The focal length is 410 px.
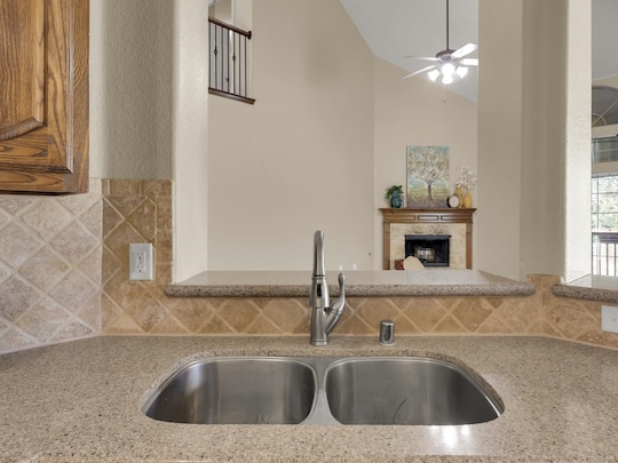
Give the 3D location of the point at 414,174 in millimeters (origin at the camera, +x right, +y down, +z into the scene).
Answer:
(1860, -1009, 7072)

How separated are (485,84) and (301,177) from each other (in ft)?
13.5

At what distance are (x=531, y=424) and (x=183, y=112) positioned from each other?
1288 mm

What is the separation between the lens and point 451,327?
1.31 meters

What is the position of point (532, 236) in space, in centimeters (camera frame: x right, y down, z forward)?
(75, 1, 135)

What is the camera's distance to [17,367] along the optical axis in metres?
1.05

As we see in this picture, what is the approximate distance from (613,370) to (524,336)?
0.29m

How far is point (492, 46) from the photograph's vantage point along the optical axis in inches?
56.8

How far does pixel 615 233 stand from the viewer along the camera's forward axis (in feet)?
18.1

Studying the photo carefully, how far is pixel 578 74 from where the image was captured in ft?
4.22

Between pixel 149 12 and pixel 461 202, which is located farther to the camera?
pixel 461 202

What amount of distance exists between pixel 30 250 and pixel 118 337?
1.19 ft

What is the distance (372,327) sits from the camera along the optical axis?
132 cm

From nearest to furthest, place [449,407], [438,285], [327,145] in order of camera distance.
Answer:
[449,407] < [438,285] < [327,145]

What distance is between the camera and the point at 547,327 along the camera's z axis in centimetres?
129

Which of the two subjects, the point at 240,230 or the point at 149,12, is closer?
the point at 149,12

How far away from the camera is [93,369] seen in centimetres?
104

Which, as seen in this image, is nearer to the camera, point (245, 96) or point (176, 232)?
point (176, 232)

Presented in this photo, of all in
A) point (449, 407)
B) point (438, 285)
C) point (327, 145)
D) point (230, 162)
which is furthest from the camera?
point (327, 145)

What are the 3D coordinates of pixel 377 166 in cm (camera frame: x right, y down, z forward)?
(119, -115, 705)

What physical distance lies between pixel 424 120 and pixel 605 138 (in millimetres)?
2702

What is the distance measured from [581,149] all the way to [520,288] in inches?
19.6

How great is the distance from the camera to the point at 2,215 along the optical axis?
1.15m
